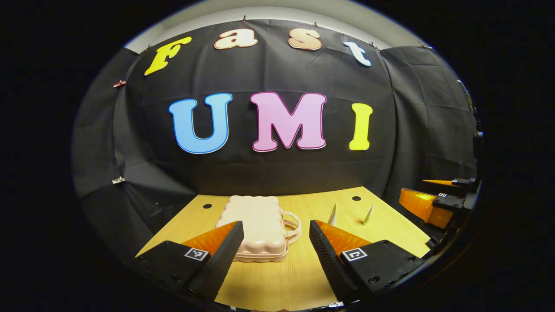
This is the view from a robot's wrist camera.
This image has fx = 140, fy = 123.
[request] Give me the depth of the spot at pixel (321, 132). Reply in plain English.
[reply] Estimated at 0.635 m.
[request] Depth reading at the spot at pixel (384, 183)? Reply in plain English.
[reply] 0.808 m, roughly.
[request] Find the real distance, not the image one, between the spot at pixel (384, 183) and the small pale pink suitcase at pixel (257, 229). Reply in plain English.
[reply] ~0.952 m
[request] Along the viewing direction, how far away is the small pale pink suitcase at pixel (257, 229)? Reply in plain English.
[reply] It's 0.329 m away.
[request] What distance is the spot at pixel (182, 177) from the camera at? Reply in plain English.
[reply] 0.661 m or so.
